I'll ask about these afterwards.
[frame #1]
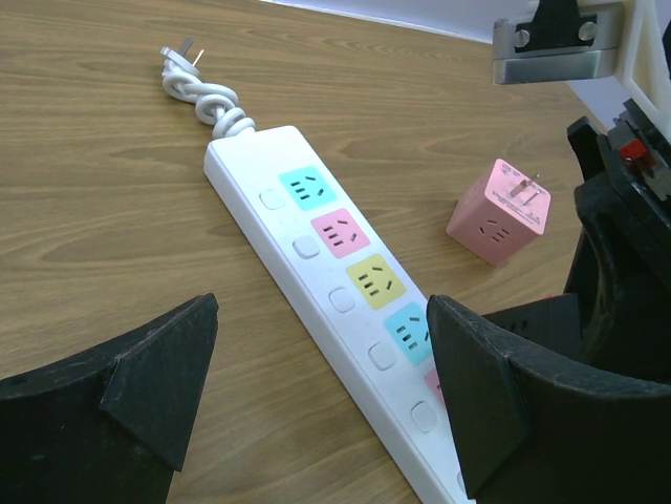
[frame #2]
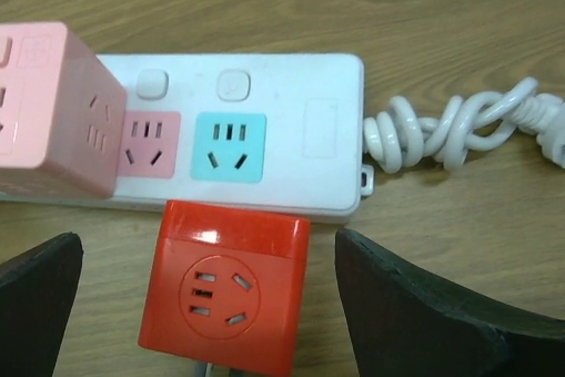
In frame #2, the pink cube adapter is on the left.
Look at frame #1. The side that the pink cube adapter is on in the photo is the right.
